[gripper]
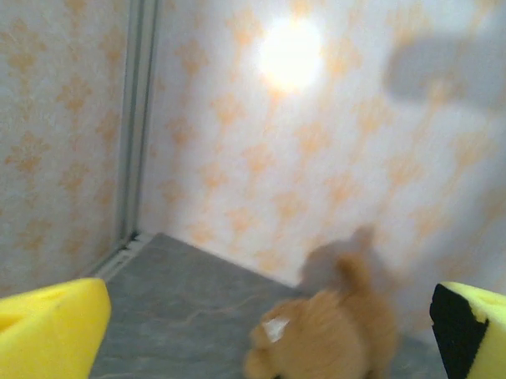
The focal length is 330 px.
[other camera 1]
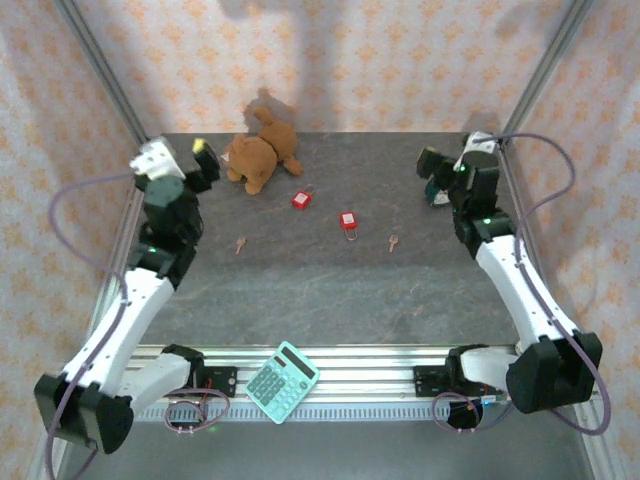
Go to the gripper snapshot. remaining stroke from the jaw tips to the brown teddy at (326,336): 19 cm.
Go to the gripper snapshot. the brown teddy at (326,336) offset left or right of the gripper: Right 7 cm.
